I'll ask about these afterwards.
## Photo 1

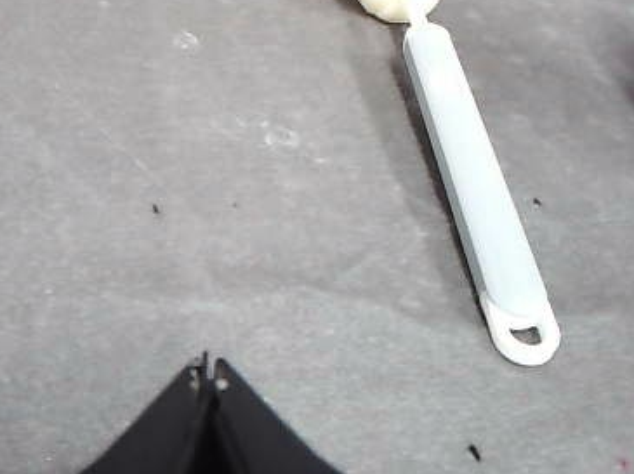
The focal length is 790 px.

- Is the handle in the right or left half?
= right
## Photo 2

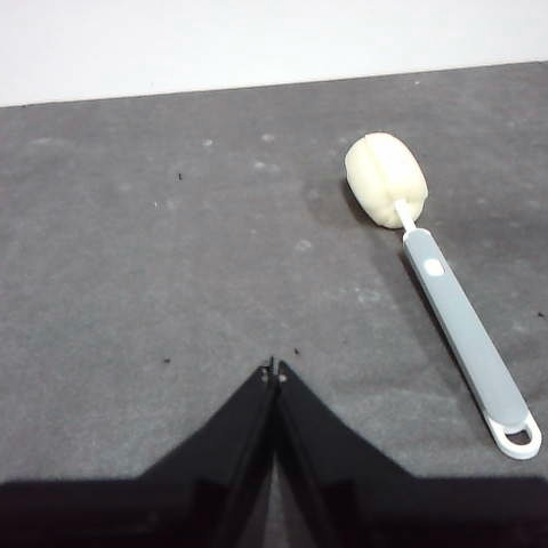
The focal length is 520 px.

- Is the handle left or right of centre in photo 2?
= right
